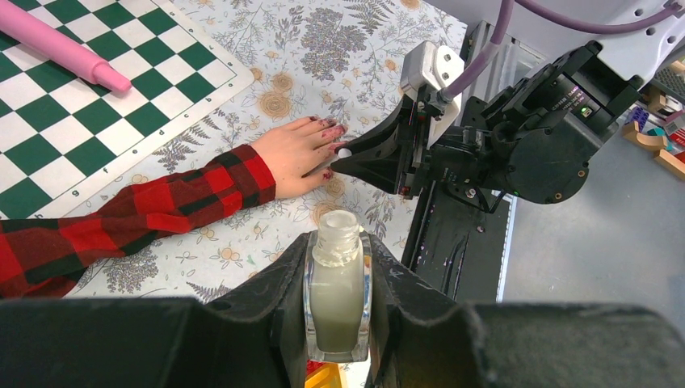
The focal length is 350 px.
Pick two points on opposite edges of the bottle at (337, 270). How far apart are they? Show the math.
Physical span: about 5.1 cm
Edges: (337, 210), (337, 362)
Span in the image = 362 - 210 = 152 px
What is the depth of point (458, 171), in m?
0.33
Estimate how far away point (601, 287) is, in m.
0.52
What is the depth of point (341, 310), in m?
0.11
